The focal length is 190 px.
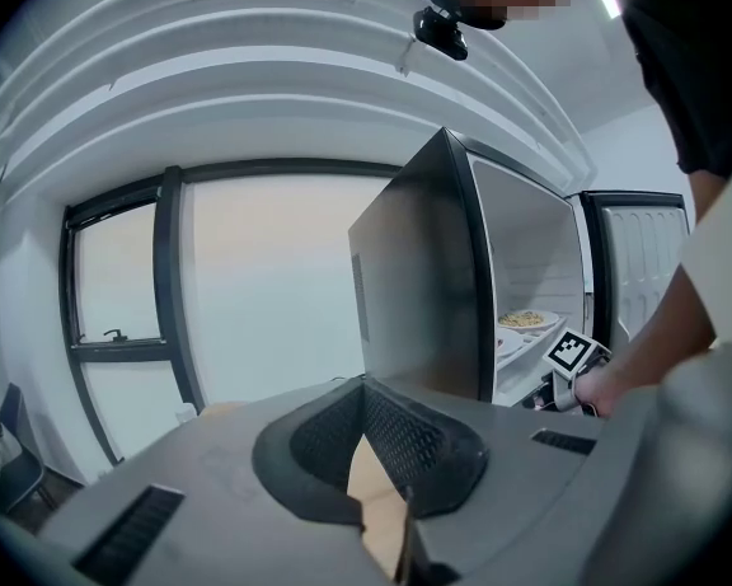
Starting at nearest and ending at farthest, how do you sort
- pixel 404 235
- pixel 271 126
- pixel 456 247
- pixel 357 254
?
pixel 456 247, pixel 404 235, pixel 357 254, pixel 271 126

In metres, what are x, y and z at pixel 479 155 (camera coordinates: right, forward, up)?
(0.117, 0.154, 0.138)

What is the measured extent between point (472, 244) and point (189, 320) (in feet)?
3.576

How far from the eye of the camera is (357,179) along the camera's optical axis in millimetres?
987

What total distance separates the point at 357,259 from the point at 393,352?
21.4 centimetres

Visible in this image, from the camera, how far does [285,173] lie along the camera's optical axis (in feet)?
2.802

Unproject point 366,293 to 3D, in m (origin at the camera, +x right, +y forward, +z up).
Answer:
(0.001, 0.393, 0.000)

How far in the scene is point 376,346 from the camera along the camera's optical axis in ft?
1.230

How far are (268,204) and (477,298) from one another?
99.7 centimetres

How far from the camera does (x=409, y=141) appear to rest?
0.823 metres

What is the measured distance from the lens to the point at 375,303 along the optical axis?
0.353 metres

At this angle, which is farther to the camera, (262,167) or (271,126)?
(262,167)

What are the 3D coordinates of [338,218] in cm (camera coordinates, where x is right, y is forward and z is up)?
(-14.0, 94.7, 39.0)

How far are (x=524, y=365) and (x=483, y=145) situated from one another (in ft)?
1.764

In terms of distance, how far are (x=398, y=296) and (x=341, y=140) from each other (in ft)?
2.968

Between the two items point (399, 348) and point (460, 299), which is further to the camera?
point (399, 348)

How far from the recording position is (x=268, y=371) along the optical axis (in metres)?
0.820

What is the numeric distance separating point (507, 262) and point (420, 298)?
1.310ft

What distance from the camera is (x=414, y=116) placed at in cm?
77.9

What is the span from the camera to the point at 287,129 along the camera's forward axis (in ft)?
2.048

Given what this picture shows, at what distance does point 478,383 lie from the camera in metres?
0.153

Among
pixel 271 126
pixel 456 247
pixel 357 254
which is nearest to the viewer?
pixel 456 247

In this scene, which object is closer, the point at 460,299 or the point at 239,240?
the point at 460,299
